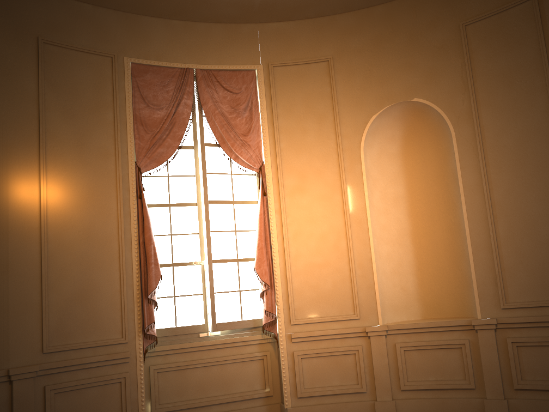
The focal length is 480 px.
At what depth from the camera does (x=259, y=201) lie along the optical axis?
16.5 feet

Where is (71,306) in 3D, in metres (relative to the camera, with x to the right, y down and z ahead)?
(-1.77, 0.88, 4.26)

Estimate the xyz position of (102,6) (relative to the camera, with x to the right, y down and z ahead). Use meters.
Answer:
(-1.71, -1.98, 5.00)

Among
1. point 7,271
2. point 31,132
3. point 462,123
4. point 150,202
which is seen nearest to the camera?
point 7,271

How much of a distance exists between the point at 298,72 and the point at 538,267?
311 cm

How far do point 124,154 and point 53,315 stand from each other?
1615mm

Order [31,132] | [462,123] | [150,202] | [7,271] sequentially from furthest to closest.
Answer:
[150,202], [462,123], [31,132], [7,271]

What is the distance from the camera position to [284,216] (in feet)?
16.5

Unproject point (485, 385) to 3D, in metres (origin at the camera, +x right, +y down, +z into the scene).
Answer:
(1.92, 1.63, 4.24)

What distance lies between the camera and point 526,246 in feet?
13.9

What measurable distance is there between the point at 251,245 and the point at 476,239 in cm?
228

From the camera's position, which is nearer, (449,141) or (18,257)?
(18,257)

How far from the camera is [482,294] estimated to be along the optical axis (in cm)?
440

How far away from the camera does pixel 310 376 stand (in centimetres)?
474

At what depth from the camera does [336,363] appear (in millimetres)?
4738

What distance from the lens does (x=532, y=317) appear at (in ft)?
13.4

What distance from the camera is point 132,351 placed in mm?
4440

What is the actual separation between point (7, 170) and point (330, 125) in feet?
10.0

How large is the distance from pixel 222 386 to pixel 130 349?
102 centimetres

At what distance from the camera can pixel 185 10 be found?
514cm

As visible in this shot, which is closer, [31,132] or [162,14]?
[31,132]

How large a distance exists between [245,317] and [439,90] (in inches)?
120

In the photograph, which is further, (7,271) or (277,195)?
(277,195)
